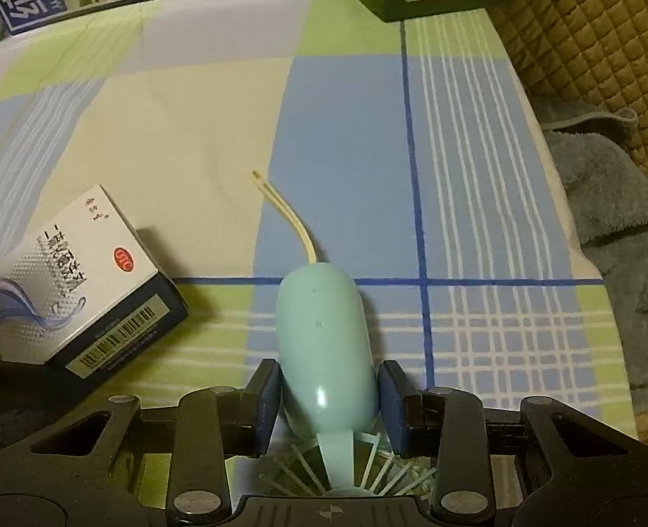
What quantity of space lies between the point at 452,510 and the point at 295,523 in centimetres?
2.2

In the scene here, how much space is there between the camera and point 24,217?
236 mm

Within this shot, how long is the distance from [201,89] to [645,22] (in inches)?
21.36

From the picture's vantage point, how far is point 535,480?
70mm

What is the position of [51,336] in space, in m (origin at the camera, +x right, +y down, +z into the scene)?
(-0.105, 0.028, 0.151)

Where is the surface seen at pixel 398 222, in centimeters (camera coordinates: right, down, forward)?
(3.6, -2.0, 21.6)

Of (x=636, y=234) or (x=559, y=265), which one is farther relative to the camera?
(x=636, y=234)

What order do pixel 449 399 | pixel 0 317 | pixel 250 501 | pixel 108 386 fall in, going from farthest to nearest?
1. pixel 108 386
2. pixel 0 317
3. pixel 449 399
4. pixel 250 501

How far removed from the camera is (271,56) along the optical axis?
29.5 centimetres

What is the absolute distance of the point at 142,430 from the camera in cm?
8.4

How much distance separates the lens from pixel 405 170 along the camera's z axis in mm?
233

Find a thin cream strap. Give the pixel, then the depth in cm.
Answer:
[288,222], 22.1 cm

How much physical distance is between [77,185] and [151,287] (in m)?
0.128

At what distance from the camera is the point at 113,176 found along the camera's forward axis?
0.808 feet

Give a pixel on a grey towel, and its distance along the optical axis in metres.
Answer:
(618, 212), 0.443 metres

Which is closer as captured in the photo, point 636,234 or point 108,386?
point 108,386

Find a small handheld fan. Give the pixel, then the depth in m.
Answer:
[326, 345], 0.136 m

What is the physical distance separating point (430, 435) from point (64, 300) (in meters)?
0.143

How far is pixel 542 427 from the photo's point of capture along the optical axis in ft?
0.245

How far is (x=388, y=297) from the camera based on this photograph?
0.645 ft
